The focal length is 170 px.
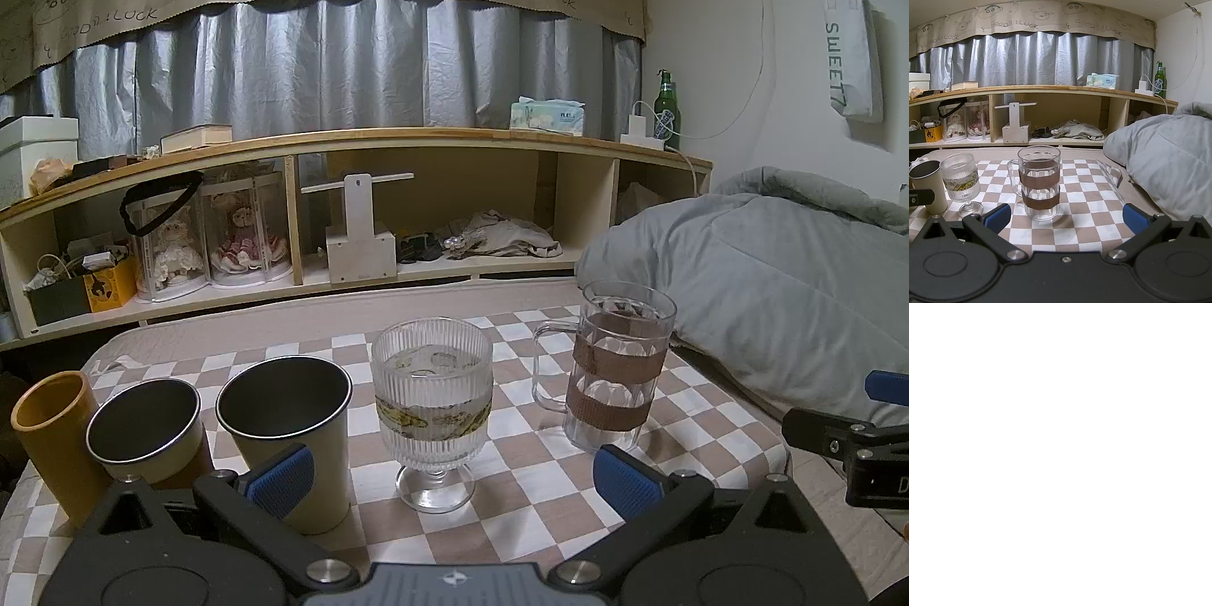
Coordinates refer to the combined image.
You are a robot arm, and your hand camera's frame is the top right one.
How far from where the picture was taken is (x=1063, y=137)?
93.5 cm

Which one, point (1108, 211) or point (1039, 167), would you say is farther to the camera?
point (1108, 211)

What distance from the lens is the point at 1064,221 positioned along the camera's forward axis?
30.8 centimetres

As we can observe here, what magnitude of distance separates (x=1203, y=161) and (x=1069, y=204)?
1.192 feet

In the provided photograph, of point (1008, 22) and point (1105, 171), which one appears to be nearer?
point (1105, 171)

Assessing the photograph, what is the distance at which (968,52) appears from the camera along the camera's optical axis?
933 mm

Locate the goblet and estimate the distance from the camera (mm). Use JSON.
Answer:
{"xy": [960, 179], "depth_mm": 259}

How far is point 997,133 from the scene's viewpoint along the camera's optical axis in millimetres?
876

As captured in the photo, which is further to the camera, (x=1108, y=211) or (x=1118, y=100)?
(x=1118, y=100)

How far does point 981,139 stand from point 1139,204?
2.639ft

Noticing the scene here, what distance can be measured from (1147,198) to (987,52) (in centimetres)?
118.3

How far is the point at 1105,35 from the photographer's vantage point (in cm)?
93.7

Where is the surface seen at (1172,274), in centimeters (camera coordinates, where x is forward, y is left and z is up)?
(3.6, -3.5, -3.8)

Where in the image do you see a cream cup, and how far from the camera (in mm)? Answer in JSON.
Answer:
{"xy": [929, 184], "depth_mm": 261}

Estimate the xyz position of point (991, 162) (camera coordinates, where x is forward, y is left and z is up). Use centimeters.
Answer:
(54.1, 22.7, -3.3)

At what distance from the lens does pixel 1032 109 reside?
1.039 meters

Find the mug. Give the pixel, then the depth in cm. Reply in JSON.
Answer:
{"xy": [1039, 181], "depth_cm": 28.1}

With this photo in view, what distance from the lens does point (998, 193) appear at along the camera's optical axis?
0.385 m

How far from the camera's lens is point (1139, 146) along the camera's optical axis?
1.942 feet

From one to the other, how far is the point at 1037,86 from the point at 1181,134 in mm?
628
